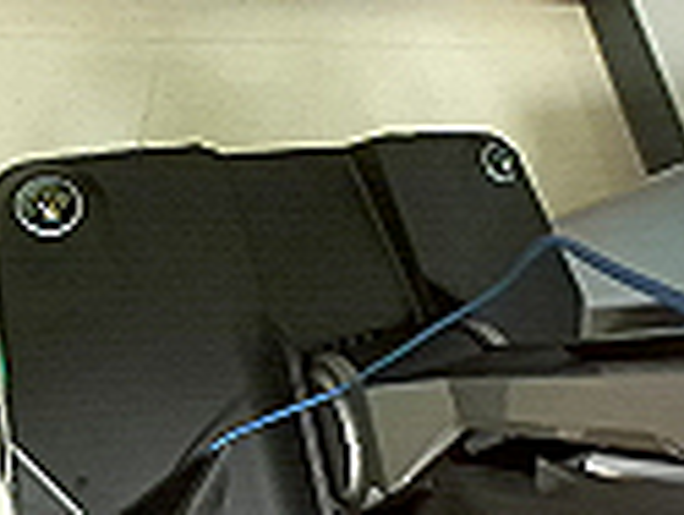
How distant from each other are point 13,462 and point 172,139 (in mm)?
548

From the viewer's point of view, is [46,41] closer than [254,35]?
Yes

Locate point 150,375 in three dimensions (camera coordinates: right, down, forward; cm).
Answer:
(-16.1, 9.9, 40.7)

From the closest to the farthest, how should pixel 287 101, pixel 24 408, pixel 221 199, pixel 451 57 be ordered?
pixel 24 408 < pixel 221 199 < pixel 287 101 < pixel 451 57

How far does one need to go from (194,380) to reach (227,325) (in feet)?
0.181

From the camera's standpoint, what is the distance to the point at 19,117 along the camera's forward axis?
68.2 cm

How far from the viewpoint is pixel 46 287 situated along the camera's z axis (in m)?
0.398

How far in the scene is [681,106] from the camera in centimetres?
126.3

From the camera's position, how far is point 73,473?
1.204 feet

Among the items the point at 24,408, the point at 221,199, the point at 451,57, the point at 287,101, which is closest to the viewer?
the point at 24,408

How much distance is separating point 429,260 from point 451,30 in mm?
765

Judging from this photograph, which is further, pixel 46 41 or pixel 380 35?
pixel 380 35

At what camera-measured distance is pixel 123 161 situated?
17.90 inches

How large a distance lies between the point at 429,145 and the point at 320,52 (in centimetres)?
43.1

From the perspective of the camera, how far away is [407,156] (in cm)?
61.4

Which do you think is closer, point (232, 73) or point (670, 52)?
point (232, 73)

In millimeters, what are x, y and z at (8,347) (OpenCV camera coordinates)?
(-266, 72, 375)

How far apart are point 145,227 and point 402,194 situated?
29.3 cm

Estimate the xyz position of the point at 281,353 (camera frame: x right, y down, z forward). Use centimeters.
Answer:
(-5.4, 8.5, 44.0)

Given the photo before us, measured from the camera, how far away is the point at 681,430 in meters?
0.214

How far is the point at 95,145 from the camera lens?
72.2 cm

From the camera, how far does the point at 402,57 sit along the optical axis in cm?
103.9

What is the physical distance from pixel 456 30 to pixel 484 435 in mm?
1026
